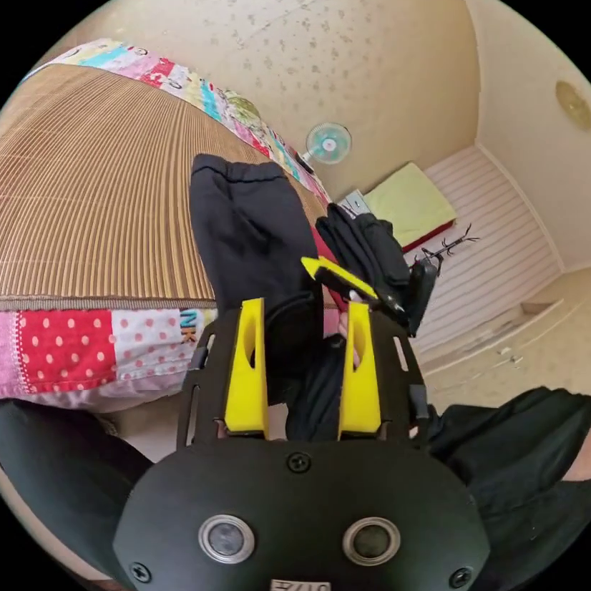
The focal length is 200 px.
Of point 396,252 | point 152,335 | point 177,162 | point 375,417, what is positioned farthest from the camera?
point 396,252

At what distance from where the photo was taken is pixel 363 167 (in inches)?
93.68

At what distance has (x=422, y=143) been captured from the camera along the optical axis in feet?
6.955

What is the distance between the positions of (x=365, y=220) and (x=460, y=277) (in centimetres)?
264.1

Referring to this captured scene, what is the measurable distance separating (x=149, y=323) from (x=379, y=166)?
3.221 m

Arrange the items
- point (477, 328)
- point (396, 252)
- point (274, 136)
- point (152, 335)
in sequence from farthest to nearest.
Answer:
point (477, 328) → point (274, 136) → point (396, 252) → point (152, 335)

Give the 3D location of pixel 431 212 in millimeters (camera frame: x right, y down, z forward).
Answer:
(1844, -1180, 2279)

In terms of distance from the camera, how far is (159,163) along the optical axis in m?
0.357

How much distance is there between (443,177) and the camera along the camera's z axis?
8.019ft

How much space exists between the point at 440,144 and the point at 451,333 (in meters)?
2.969

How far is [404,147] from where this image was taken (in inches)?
84.93

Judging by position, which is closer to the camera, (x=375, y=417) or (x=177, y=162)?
(x=375, y=417)

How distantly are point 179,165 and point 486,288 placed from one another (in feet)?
11.497

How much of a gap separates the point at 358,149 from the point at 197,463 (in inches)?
113.79

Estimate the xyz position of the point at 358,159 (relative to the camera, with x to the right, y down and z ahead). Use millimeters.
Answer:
(789, -1790, 2247)

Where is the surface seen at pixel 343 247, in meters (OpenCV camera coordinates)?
(0.176, -0.179, 0.733)

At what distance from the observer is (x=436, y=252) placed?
2.403 meters

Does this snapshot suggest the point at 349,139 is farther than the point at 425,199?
No

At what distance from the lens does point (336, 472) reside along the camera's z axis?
41mm

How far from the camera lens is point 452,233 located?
2.397 metres

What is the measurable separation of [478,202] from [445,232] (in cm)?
83.8

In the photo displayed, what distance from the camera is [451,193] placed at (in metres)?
2.384
